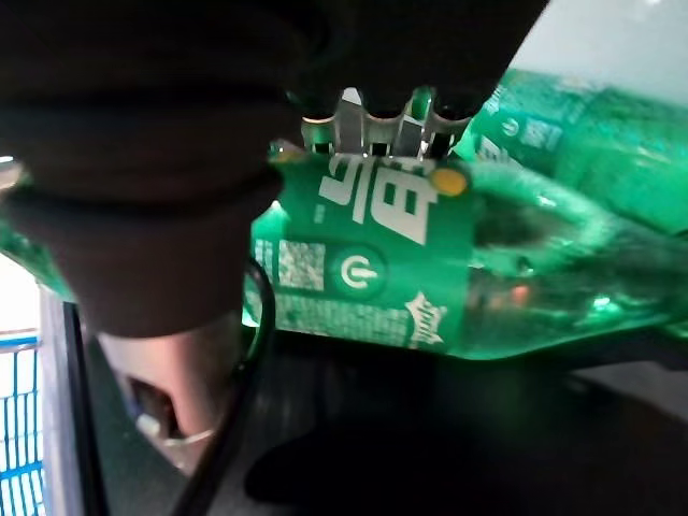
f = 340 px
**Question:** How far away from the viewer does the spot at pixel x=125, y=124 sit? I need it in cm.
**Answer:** 5 cm

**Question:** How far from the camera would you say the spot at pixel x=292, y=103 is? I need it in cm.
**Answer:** 7 cm

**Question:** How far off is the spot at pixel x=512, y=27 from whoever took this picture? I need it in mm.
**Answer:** 64 mm

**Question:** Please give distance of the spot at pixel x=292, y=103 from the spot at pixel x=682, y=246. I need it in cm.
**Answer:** 16 cm

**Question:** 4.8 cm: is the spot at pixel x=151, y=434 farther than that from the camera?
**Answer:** yes

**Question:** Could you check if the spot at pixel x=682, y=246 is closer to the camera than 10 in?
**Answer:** yes

